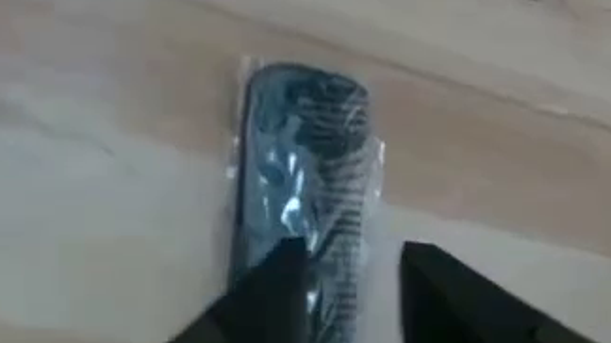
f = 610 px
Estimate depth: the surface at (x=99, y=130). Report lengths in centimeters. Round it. The surface at (x=99, y=130) is at a depth of 13 cm.
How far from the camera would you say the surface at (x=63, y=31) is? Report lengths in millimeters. The surface at (x=63, y=31) has a depth from the camera of 130 mm.
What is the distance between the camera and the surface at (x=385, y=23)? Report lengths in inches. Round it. The camera is separated from the surface at (x=385, y=23) by 6 in.
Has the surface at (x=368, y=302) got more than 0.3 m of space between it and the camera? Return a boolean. false
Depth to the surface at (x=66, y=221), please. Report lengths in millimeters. The range from the camera to the surface at (x=66, y=221) is 125 mm.
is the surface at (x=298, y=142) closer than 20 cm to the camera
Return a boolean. true
